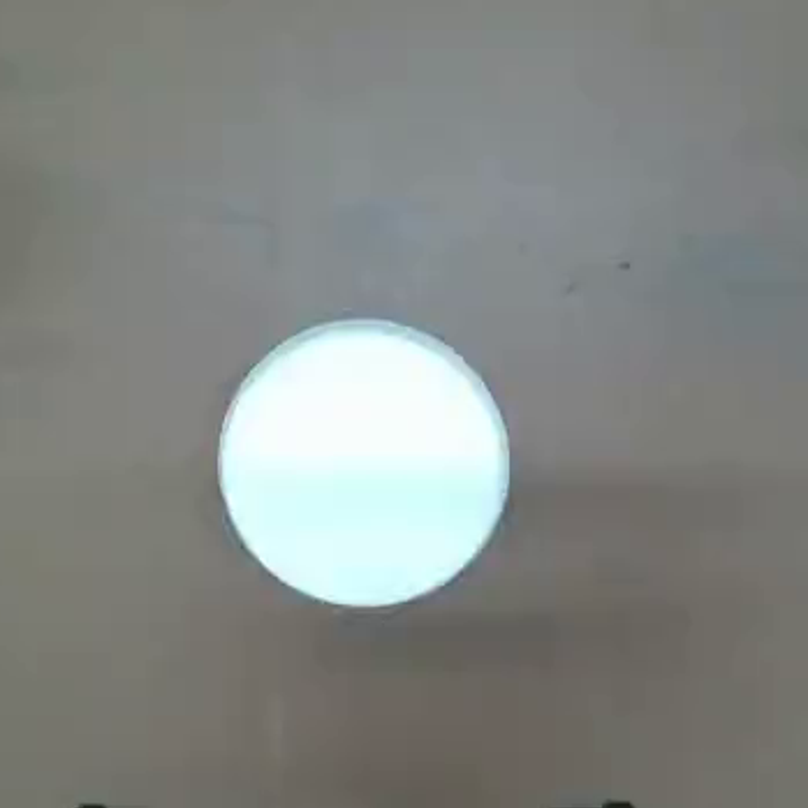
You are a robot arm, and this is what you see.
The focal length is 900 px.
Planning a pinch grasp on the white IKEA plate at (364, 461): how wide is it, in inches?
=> 6.9 in
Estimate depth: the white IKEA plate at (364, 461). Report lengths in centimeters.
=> 54.1 cm
